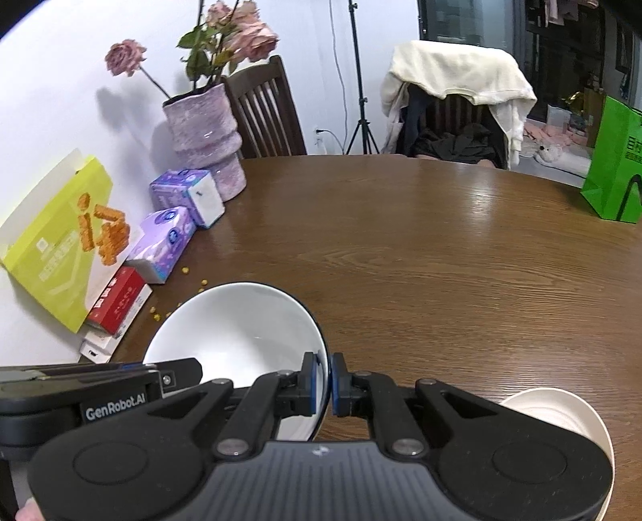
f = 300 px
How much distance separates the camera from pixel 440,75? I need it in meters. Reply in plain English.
From the lens, pixel 440,75 is about 0.937 m away.
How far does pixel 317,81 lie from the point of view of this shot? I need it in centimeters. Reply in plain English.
The range from the camera to pixel 317,81 is 138.5 cm.
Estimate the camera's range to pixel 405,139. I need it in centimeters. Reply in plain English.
Pixel 405,139 has a depth from the camera of 118.2 cm.
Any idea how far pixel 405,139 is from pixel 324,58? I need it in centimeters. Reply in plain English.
The Euclidean distance from pixel 405,139 to pixel 324,58 measures 76.0 cm.
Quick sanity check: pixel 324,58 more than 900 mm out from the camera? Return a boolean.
True
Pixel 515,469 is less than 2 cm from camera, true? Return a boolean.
False
